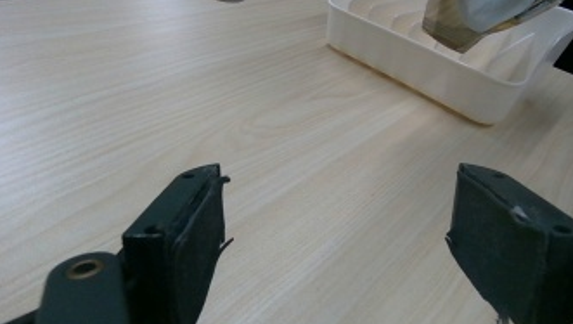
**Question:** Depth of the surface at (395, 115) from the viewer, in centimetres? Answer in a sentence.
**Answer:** Measured from the camera, the surface at (395, 115) is 34.3 cm away.

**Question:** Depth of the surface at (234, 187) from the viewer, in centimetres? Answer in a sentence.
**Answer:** Measured from the camera, the surface at (234, 187) is 24.9 cm away.

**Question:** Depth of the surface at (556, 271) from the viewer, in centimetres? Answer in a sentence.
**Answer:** Measured from the camera, the surface at (556, 271) is 6.4 cm away.

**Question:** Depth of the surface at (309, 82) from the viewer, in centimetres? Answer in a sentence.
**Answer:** Measured from the camera, the surface at (309, 82) is 37.1 cm away.

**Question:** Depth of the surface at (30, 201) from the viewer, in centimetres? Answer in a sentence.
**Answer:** Measured from the camera, the surface at (30, 201) is 22.2 cm away.

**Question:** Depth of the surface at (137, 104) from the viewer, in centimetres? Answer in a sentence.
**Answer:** Measured from the camera, the surface at (137, 104) is 30.7 cm away.

